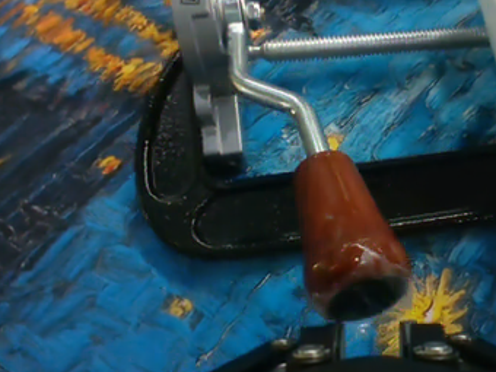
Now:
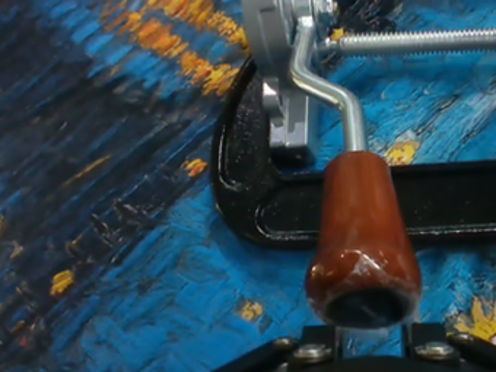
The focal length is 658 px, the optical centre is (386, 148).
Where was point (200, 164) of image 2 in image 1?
[114, 161]
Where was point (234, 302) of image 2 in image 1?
[160, 300]
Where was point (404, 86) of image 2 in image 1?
[325, 81]
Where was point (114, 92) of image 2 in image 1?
[13, 88]
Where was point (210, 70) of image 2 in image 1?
[121, 65]
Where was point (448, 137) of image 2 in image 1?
[370, 130]
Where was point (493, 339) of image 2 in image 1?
[429, 314]
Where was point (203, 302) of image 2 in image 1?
[129, 302]
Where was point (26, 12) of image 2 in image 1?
out of view
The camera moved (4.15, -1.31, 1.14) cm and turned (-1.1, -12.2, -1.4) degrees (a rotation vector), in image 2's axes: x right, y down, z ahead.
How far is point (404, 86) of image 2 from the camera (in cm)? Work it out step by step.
Same point in image 1: (325, 81)
Lens distortion: small
Corrected for the turn = (325, 81) rotated by (1.1, 12.2, 1.4) degrees = (468, 68)
Disparity in x = 468 − 404 = 64 px
Pixels from centre = 468 − 386 = 82 px
Depth = (focal length × move right − pixels from centre × move ahead) / disparity = (658 × 4.15 − 82 × 1.14) / 64 = (2730.7 − 93.48) / 64 = 2637.22 / 64 = 41.2 cm
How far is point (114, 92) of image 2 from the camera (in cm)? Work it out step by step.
Same point in image 1: (13, 88)
Lens distortion: small
Corrected for the turn = (13, 88) rotated by (1.1, 12.2, 1.4) degrees = (181, 74)
Disparity in x = 181 − 114 = 67 px
Pixels from centre = 181 − 386 = -205 px
Depth = (focal length × move right − pixels from centre × move ahead) / disparity = (658 × 4.15 − (-205) × 1.14) / 67 = (2730.7 − (-233.7)) / 67 = 2964.4 / 67 = 44.2 cm
